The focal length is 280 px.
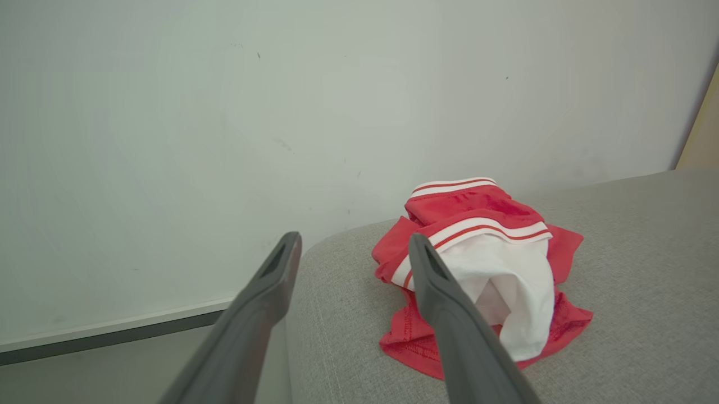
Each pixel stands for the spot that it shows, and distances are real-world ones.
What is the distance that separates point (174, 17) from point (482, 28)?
22.87 inches

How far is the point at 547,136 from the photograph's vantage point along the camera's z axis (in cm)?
72.0

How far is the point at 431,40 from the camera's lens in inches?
21.50

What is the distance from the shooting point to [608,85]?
700 mm

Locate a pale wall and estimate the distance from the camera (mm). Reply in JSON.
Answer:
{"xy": [224, 113], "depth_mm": 506}

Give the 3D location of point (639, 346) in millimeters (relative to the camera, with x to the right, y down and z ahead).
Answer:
(204, 88, 183)

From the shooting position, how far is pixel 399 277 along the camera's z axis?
200 millimetres

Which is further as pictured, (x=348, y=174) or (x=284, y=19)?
(x=348, y=174)

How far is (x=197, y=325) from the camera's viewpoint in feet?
2.187

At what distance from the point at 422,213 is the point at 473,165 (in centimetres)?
53.7

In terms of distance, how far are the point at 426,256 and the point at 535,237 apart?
151 millimetres

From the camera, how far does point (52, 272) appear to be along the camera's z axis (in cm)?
53.2

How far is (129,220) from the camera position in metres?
0.535

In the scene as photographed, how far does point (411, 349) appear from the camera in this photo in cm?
21.1

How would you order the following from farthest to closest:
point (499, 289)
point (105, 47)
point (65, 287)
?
point (65, 287) > point (105, 47) > point (499, 289)

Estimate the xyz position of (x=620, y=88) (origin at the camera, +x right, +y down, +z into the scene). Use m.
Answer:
(0.739, -0.379, 0.716)

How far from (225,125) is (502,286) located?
0.532 metres

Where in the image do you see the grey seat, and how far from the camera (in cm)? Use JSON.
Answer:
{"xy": [646, 252], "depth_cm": 27.7}

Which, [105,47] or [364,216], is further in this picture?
[364,216]
